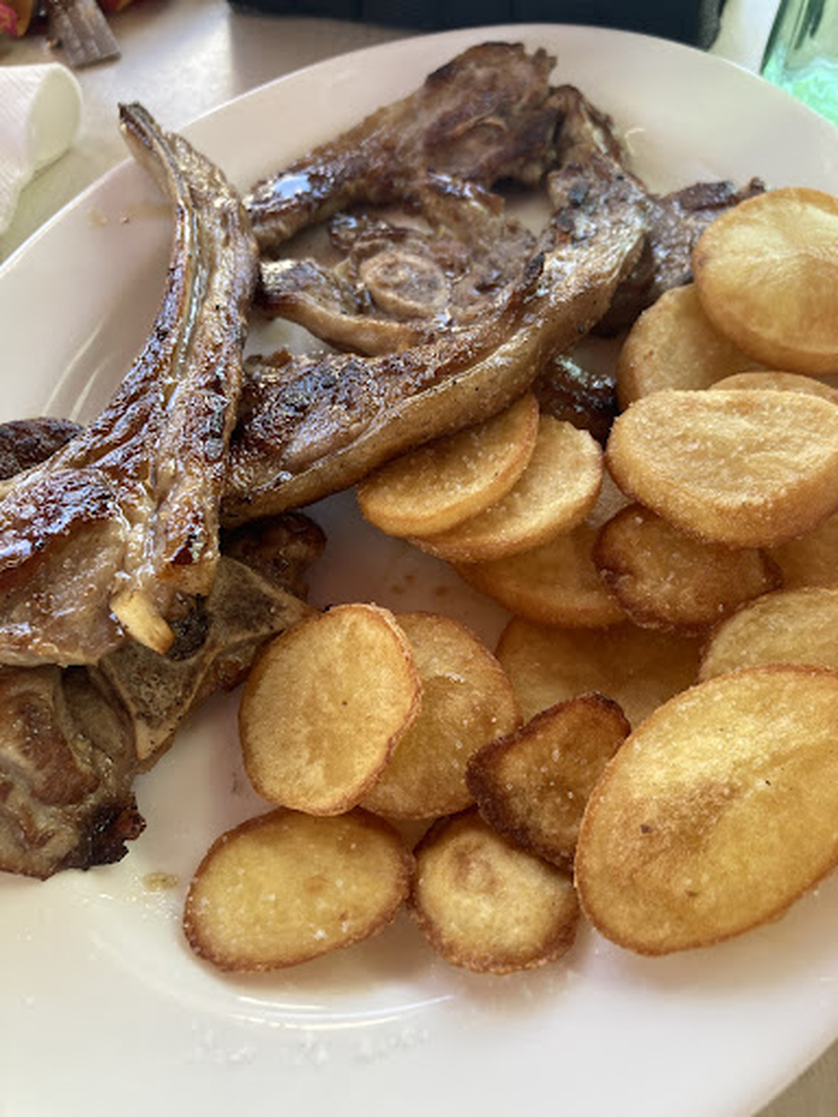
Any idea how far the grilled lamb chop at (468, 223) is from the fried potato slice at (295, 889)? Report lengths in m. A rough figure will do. 0.19 m.
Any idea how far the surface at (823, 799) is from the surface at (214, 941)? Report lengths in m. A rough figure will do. 0.12 m.
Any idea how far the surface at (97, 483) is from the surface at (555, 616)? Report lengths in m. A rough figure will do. 0.10 m.
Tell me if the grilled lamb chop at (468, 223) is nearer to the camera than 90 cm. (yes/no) Yes.
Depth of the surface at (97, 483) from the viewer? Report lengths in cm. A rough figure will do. 32 cm.
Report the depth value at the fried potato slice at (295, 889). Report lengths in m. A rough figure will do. 0.30 m.
